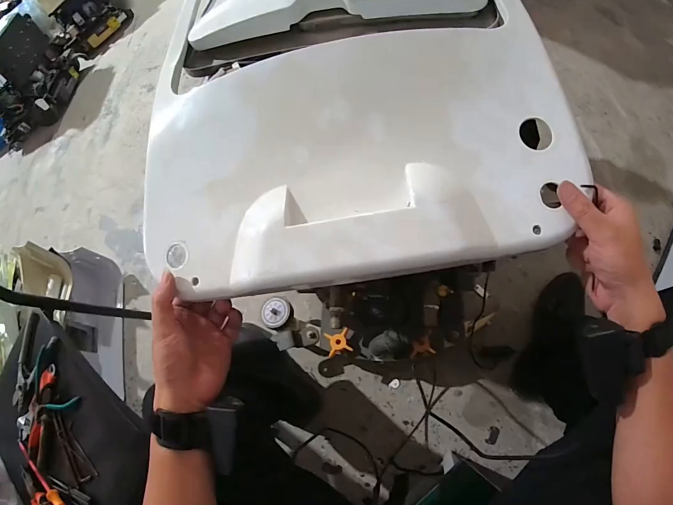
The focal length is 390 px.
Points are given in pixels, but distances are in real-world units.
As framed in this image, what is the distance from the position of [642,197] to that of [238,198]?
1011 millimetres

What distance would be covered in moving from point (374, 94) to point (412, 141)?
0.055 meters

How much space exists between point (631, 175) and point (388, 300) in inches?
30.66

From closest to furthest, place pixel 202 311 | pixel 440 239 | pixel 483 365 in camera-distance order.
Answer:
pixel 440 239 < pixel 202 311 < pixel 483 365

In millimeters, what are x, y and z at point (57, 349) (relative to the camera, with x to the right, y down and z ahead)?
(-480, 163, 526)

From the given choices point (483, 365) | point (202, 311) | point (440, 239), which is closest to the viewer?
point (440, 239)

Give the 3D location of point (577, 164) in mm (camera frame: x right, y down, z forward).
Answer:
(202, -75, 278)

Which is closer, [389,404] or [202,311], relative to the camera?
[202,311]

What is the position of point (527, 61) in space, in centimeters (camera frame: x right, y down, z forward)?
(17.1, -17.5, 29.2)

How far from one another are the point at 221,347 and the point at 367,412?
0.544 m

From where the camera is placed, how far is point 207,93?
1.142 ft

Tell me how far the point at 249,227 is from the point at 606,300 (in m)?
0.309

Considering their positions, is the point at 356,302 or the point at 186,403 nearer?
the point at 186,403

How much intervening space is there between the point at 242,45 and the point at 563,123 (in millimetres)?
362

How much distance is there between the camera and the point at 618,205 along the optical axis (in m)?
0.259

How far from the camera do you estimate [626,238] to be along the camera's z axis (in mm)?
242

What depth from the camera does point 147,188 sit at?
1.170ft

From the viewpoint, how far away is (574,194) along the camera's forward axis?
260mm

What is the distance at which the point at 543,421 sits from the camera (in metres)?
0.703

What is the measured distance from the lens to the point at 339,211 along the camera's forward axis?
1.037 ft

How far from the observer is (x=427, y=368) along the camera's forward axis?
77.8cm

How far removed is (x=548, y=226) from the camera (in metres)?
0.279

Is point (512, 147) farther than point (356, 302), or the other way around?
point (356, 302)
